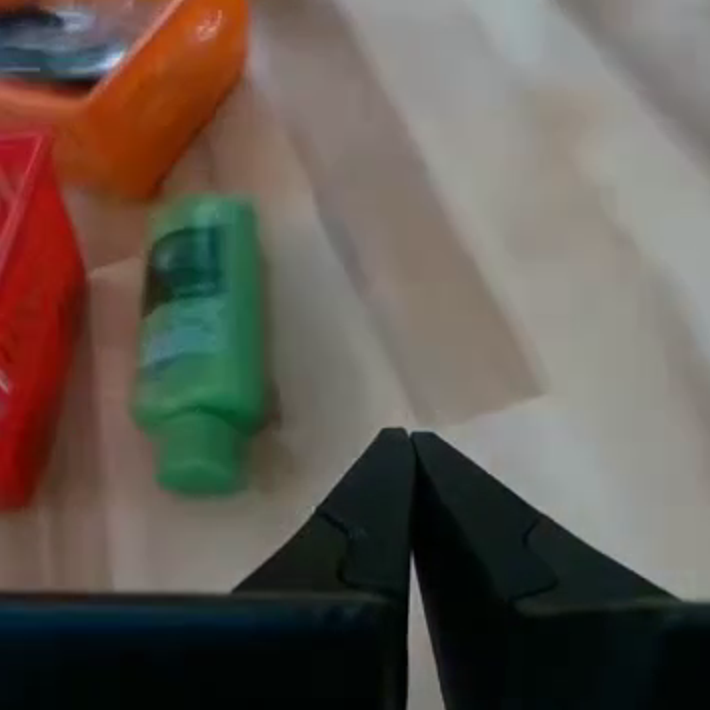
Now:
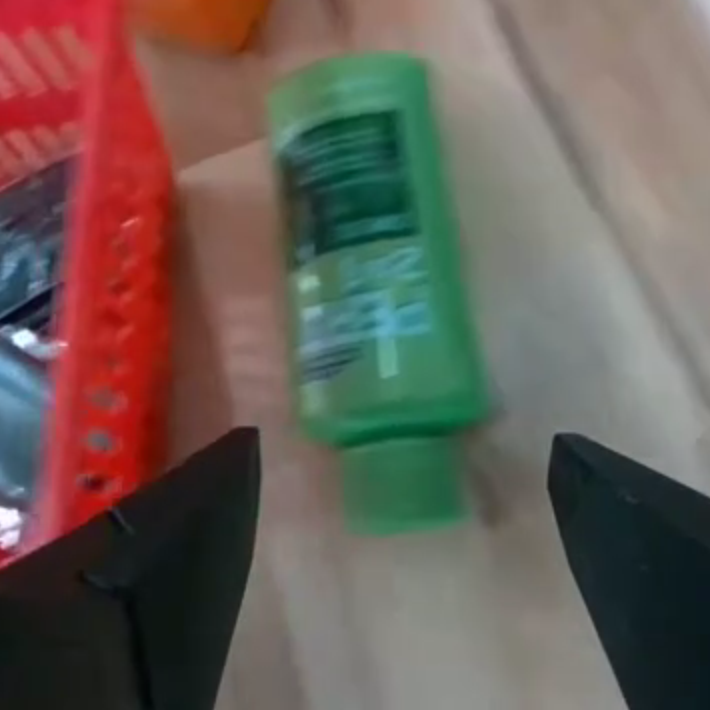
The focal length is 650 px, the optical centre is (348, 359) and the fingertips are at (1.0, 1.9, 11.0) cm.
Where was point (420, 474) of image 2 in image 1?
[207, 440]
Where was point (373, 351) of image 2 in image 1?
[182, 358]
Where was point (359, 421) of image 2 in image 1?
[170, 403]
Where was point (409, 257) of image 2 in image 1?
[215, 307]
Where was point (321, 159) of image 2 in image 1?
[169, 251]
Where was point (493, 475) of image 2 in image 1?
[272, 462]
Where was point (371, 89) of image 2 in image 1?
[213, 214]
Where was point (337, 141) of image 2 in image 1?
[181, 241]
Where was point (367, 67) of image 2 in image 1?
[214, 202]
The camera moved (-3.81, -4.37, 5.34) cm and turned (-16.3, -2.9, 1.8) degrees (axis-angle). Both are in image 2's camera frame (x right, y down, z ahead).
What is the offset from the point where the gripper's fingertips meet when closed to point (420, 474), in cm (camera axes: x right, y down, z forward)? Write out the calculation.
In image 1: (207, 440)
Lens distortion: small
With the camera's turn undone = (207, 440) rotated by (16.3, 2.9, -1.8) degrees = (240, 258)
Parallax in y = 258 − 474 = -216 px
Pixels from centre = 258 − 359 = -101 px
Depth = (focal length × move down − pixels from centre × move ahead) / parallax = (650 × (-4.37) − (-101) × 5.34) / (-216) = (-2840.5 − (-539.34)) / (-216) = -2301.16 / (-216) = 10.7 cm
Right of the camera = (x − centre x) × depth / focal length = (420 − 348) × 10.7 / 650 = 1.2 cm
Down from the camera = (y − centre y) × depth / focal length = (474 − 359) × 10.7 / 650 = 1.9 cm
From the fingertips = (right, down, depth) − fingertips = (1.2, 1.9, 10.7) − (1.0, 1.9, 11.0) = (0.2, 0.0, -0.3) cm
If I closed now, would that point be between the fingertips? yes
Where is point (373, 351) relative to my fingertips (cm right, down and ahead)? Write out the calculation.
In image 1: (182, 358)
Lens distortion: small
With the camera's turn undone = (182, 358) rotated by (16.3, 2.9, -1.8) degrees = (208, 174)
Parallax in y = 174 − 351 = -177 px
Pixels from centre = 174 − 359 = -185 px
Depth = (focal length × move down − pixels from centre × move ahead) / parallax = (650 × (-4.37) − (-185) × 5.34) / (-177) = (-2840.5 − (-987.9)) / (-177) = -1852.6 / (-177) = 10.5 cm
Right of the camera = (x − centre x) × depth / focal length = (373 − 348) × 10.5 / 650 = 0.4 cm
Down from the camera = (y − centre y) × depth / focal length = (351 − 359) × 10.5 / 650 = -0.1 cm
From the fingertips = (right, down, depth) − fingertips = (0.4, -0.1, 10.5) − (1.0, 1.9, 11.0) = (-0.6, -2.0, -0.5) cm
If I closed now, would that point be between the fingertips? no
